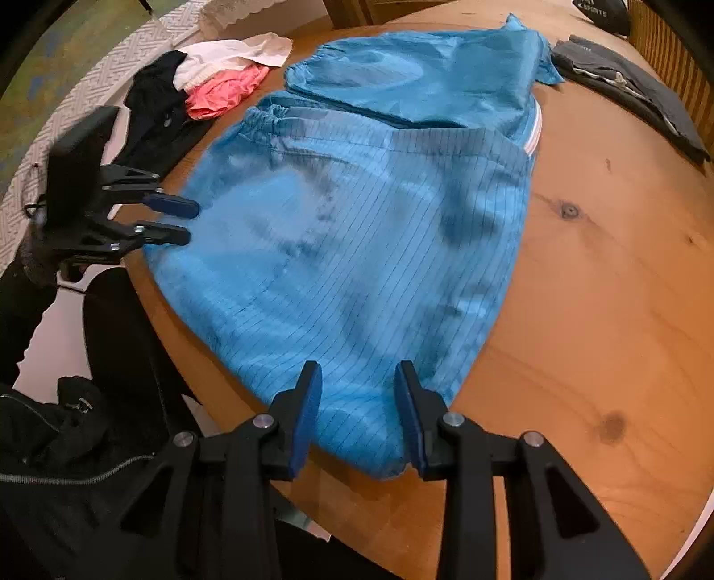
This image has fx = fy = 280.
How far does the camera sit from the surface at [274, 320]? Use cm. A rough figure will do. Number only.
15
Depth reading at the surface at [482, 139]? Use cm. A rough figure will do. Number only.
13
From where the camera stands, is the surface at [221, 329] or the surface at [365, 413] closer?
surface at [365, 413]
